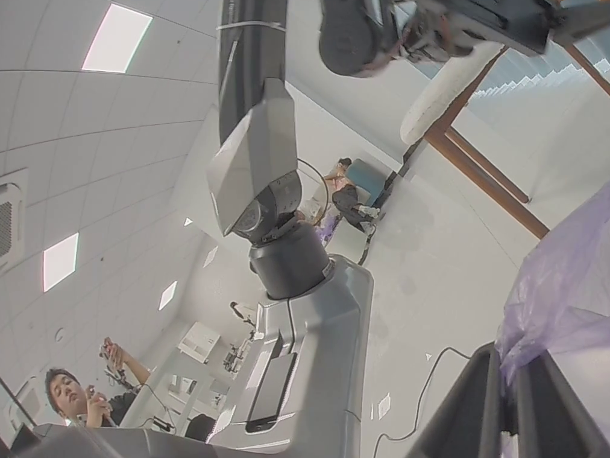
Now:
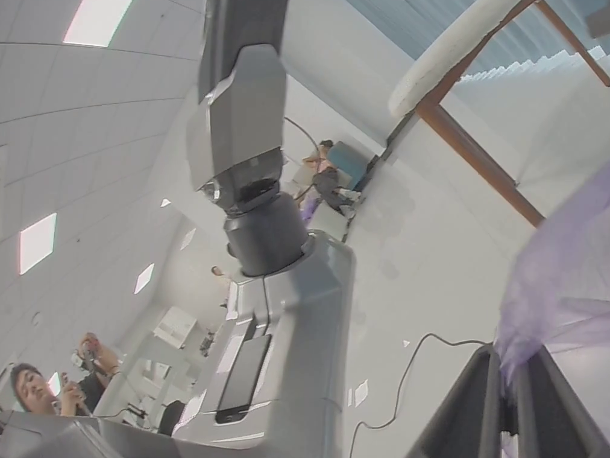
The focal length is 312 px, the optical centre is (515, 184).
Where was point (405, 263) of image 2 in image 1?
[424, 279]
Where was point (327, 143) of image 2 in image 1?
[345, 161]
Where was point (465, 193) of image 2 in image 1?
[481, 208]
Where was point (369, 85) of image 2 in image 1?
[385, 103]
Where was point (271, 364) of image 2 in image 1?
[296, 379]
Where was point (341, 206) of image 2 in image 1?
[361, 223]
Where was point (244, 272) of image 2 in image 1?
[269, 295]
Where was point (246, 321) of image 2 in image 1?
[273, 341]
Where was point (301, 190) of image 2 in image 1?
[321, 207]
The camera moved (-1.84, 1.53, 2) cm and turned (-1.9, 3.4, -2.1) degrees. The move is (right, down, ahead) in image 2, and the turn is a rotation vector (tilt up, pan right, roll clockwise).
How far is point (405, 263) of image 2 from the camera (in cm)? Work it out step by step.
Same point in image 1: (424, 279)
Lens distortion: small
With the camera's turn undone = (424, 279) rotated by (1.9, -3.4, 2.1) degrees = (401, 266)
Disparity in x = 401 − 405 = -4 px, too small to triangulate
Depth by eye ≈ 128.1 cm
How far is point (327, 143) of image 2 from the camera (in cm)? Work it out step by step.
Same point in image 1: (345, 161)
Lens distortion: too large to triangulate
Depth by eye ≈ 364.7 cm
